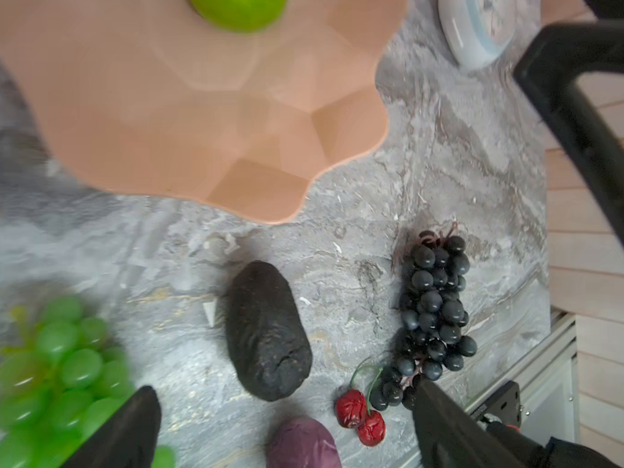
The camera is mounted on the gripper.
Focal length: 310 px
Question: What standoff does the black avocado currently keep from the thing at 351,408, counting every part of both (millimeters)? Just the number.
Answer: 90

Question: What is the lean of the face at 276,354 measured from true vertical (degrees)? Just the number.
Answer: 86

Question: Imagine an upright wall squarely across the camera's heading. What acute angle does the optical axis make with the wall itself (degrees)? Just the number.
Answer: 34

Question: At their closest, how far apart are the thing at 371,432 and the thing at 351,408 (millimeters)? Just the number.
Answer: 12

